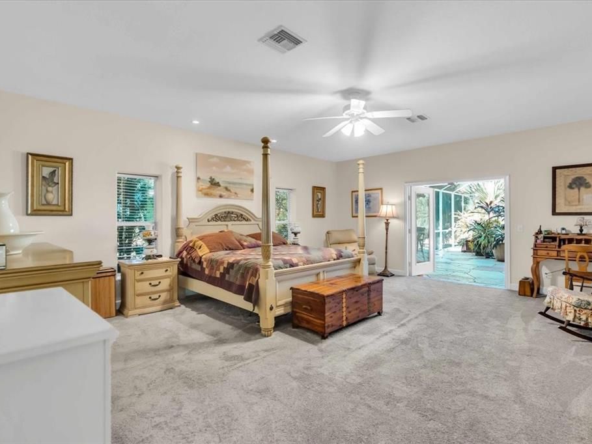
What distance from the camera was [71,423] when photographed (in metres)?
0.60

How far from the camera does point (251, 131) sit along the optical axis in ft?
16.1

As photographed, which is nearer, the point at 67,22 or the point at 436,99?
the point at 67,22

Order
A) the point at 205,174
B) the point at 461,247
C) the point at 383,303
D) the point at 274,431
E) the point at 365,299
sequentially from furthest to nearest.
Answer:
1. the point at 461,247
2. the point at 205,174
3. the point at 383,303
4. the point at 365,299
5. the point at 274,431

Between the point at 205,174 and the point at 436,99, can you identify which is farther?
the point at 205,174

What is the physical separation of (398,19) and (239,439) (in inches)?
111

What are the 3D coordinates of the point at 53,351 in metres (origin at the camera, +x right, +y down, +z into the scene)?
(-0.45, 0.24, 0.58)

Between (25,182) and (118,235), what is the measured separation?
46.8 inches

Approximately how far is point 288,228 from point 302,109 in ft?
9.58

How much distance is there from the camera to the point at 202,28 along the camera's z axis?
7.49ft

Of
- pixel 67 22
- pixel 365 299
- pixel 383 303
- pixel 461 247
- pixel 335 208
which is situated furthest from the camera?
pixel 461 247

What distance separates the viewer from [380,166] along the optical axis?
6.73 meters

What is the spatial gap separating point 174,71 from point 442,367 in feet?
11.4

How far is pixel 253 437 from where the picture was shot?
1.73 metres

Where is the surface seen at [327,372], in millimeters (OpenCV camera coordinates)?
(241, 1159, 2416)

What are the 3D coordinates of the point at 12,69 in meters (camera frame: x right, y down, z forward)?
(-2.62, -1.41, 2.89)

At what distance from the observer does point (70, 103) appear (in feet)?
12.2

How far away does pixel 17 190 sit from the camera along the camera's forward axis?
3.45 metres

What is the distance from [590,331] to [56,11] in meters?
5.40

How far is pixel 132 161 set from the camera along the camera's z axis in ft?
14.1

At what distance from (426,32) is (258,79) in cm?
155

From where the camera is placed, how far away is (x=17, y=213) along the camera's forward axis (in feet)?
11.3

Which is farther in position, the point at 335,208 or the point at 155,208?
the point at 335,208
